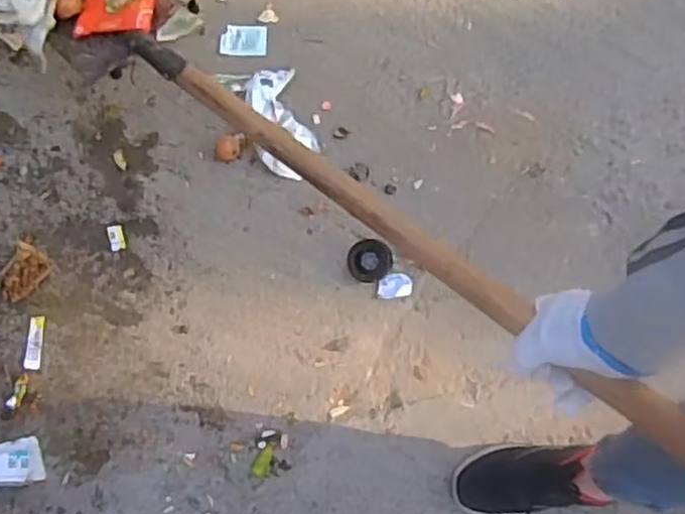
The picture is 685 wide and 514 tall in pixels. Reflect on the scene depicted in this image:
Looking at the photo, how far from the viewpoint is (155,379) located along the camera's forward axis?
1152mm

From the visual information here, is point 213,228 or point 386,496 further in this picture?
point 213,228

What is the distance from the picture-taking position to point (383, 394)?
1.206 m

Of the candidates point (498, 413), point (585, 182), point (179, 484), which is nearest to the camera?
point (179, 484)

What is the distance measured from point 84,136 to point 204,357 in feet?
1.544

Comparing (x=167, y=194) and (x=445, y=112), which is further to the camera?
(x=445, y=112)

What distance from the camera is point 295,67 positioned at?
1.409 m

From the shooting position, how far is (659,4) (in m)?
1.572

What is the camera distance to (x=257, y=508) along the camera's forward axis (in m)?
1.101

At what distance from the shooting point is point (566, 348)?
663 mm

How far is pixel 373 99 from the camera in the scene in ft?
4.600

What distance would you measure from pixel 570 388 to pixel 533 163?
786 mm

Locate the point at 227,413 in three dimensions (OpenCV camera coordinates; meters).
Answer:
(-0.188, 0.253, 1.150)

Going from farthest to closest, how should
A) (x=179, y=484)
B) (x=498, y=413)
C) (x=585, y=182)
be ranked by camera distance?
(x=585, y=182)
(x=498, y=413)
(x=179, y=484)

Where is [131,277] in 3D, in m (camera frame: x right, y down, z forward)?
(-0.363, 0.036, 1.207)

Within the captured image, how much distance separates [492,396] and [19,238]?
2.733 ft

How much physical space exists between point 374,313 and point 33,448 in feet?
1.945

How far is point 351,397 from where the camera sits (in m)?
1.195

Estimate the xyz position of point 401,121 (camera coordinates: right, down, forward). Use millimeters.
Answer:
(99, -247, 1394)

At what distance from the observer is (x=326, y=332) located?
1221 millimetres

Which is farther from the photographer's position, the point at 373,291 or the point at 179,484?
the point at 373,291

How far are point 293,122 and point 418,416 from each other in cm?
55.6

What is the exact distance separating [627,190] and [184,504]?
0.931 m
